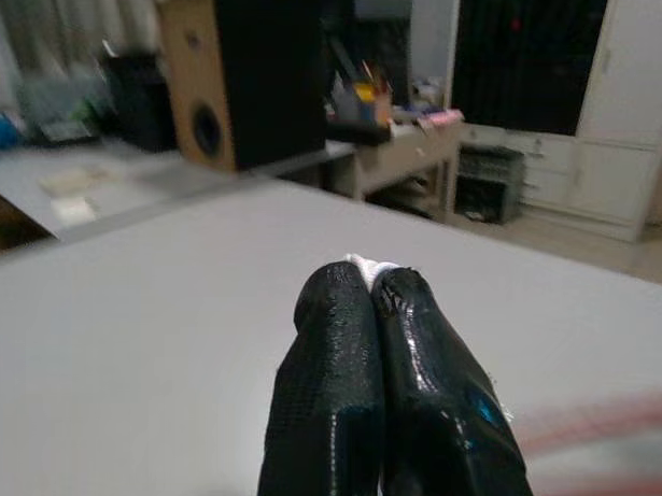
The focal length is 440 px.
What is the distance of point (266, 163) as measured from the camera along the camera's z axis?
2.879ft

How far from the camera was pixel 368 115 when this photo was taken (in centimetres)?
107.8

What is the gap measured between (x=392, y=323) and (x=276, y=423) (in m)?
0.02

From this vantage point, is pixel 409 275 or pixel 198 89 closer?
pixel 409 275

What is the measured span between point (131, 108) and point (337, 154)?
0.47m

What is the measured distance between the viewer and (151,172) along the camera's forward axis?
793 mm

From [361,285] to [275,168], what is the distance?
82.7 centimetres

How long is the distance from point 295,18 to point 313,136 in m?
0.23

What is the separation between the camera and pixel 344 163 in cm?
107.1

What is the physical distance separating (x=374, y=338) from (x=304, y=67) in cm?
88.3

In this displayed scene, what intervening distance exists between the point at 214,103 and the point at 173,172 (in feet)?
0.48

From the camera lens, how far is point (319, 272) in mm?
89

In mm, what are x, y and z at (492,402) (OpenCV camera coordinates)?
(23, 22, 62)

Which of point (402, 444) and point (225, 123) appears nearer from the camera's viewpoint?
point (402, 444)

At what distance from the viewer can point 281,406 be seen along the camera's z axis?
0.06m

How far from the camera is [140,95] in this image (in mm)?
927

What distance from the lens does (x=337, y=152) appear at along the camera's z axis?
39.74 inches

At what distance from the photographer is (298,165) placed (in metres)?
0.93

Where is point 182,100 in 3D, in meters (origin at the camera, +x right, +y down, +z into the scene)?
(-0.293, -0.290, 0.859)

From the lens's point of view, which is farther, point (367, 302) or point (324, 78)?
point (324, 78)

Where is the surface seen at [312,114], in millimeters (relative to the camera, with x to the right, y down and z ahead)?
(-39, -281, 925)
